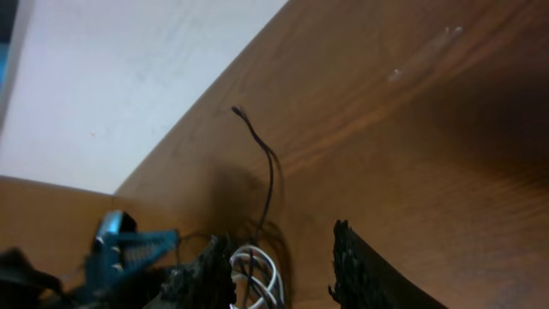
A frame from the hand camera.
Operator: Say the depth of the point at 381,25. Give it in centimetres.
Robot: 34.8
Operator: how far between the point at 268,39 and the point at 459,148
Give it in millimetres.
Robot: 406
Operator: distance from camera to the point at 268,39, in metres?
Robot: 0.542
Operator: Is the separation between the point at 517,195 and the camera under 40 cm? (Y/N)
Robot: Y
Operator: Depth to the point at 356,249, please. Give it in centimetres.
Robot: 8.4
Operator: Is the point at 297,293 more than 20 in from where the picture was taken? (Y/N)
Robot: N
